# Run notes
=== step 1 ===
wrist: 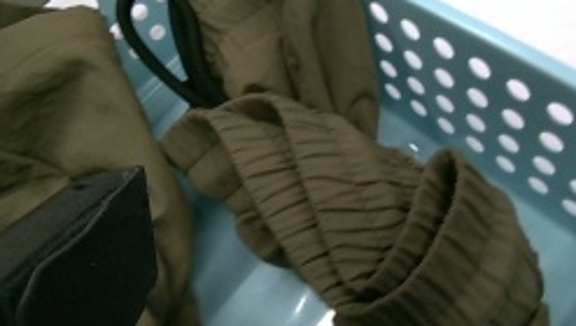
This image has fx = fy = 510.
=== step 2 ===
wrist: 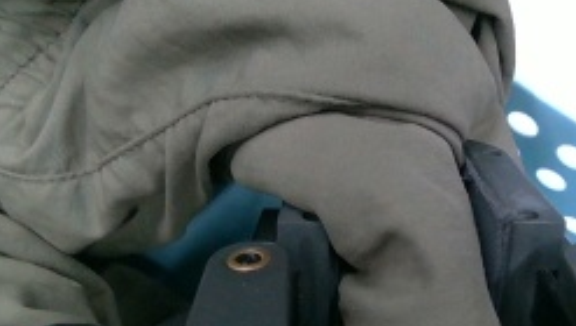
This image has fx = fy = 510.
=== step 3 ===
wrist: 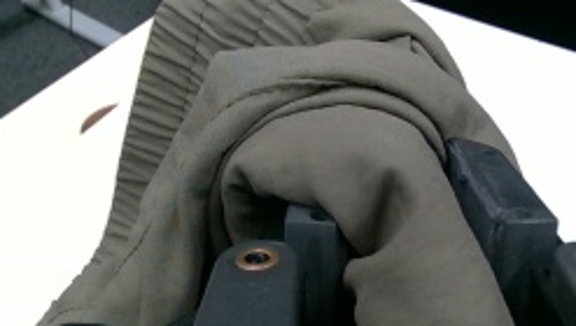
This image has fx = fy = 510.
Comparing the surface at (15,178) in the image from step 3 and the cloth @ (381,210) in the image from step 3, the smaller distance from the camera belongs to the cloth @ (381,210) in the image from step 3.
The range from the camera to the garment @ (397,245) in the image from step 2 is 0.08 m.
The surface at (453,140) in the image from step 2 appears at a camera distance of 0.09 m.
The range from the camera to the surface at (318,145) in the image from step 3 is 0.09 m.
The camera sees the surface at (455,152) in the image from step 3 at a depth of 0.10 m.
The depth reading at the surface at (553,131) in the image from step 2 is 0.12 m.
